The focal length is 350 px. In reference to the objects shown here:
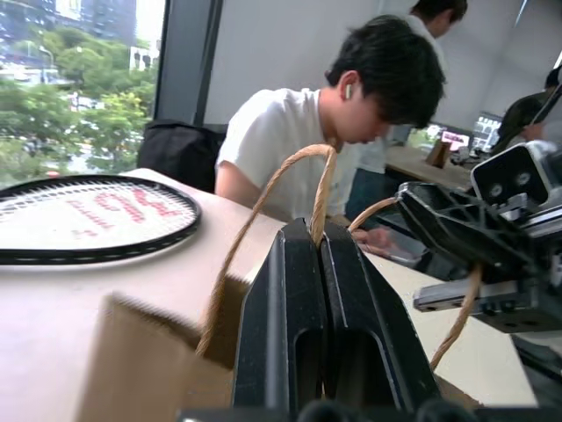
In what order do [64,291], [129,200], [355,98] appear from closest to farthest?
[64,291] < [129,200] < [355,98]

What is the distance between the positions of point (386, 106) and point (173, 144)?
51.1cm

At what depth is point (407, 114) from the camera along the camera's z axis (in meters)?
0.70

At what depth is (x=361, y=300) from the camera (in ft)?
0.21

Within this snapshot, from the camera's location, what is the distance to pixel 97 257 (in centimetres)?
41.3

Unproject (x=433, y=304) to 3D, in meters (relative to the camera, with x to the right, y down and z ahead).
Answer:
(0.083, 0.050, 0.189)

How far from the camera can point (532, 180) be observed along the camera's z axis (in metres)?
0.19

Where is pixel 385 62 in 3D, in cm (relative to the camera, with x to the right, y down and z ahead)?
(20.3, -29.4, 67.3)

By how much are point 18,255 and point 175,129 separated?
610 millimetres

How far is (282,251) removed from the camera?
0.07 metres

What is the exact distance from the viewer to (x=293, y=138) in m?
0.79

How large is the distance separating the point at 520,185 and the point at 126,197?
1.826 feet

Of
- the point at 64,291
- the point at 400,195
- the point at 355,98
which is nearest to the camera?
the point at 400,195

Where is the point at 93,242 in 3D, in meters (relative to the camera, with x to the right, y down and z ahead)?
(-0.240, 0.037, 0.438)

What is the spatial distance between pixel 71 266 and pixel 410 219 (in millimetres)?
396

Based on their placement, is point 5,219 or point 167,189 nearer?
point 5,219

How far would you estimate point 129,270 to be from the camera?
430 millimetres

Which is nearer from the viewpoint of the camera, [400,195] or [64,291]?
[400,195]

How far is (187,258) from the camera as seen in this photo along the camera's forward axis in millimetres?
490

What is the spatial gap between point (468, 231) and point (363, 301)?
0.343 ft

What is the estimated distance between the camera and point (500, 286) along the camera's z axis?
0.530ft

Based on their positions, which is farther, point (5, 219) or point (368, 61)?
point (368, 61)

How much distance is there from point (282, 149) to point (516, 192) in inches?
24.20
